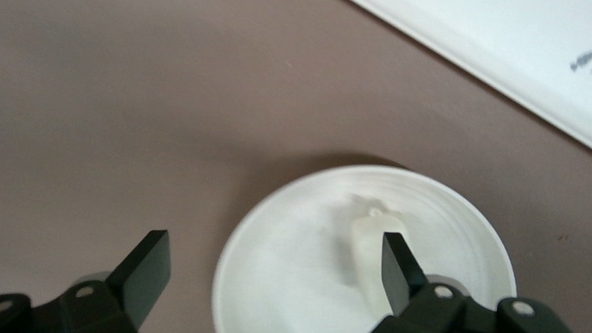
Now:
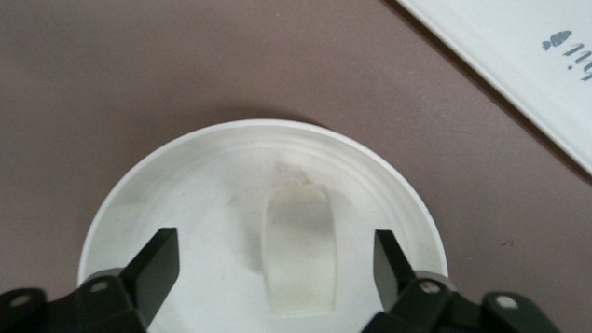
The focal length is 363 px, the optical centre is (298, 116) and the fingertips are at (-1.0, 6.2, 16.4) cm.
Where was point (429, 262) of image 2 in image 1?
[496, 264]
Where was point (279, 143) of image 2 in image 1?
[355, 181]
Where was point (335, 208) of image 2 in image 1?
[408, 226]
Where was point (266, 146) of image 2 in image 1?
[345, 185]
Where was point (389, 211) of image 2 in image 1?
[454, 224]
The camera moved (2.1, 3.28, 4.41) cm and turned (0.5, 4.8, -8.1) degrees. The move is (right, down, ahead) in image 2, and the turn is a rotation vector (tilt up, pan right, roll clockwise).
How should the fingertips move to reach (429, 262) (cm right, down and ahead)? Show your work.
Same point in image 1: (496, 264)
Lens distortion: small
Without the rotation = (496, 264) rotated by (-0.5, -4.8, 8.1) degrees = (437, 285)
Shift in y = 285 - 262 = 23 px
Pixels from centre = 285 - 116 = 169 px
Depth = (focal length * move down - pixels from centre * move ahead) / shift = (363 * 3.28 - 169 * 4.41) / 23 = (1190.64 - 745.29) / 23 = 445.35 / 23 = 19.4 cm
Right of the camera = (x - centre x) * depth / focal length = (429 - 298) * 19.4 / 363 = 7.0 cm
Down from the camera = (y - centre y) * depth / focal length = (262 - 116) * 19.4 / 363 = 7.8 cm
From the fingertips = (right, down, depth) - fingertips = (7.0, 7.8, 19.4) - (-1.0, 6.2, 16.4) = (8.0, 1.6, 3.0) cm
Is that point where the fingertips would close? no
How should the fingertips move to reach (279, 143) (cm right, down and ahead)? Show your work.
Same point in image 1: (355, 181)
Lens distortion: small
Without the rotation = (355, 181) rotated by (-0.5, -4.8, 8.1) degrees = (314, 189)
Shift in y = 189 - 143 = 46 px
Pixels from centre = 189 - 116 = 73 px
Depth = (focal length * move down - pixels from centre * move ahead) / shift = (363 * 3.28 - 73 * 4.41) / 46 = (1190.64 - 321.93) / 46 = 868.71 / 46 = 18.9 cm
Right of the camera = (x - centre x) * depth / focal length = (279 - 298) * 18.9 / 363 = -1.0 cm
Down from the camera = (y - centre y) * depth / focal length = (143 - 116) * 18.9 / 363 = 1.4 cm
From the fingertips = (right, down, depth) - fingertips = (-1.0, 1.4, 18.9) - (-1.0, 6.2, 16.4) = (0.0, -4.8, 2.5) cm
Is that point where the fingertips would close? no
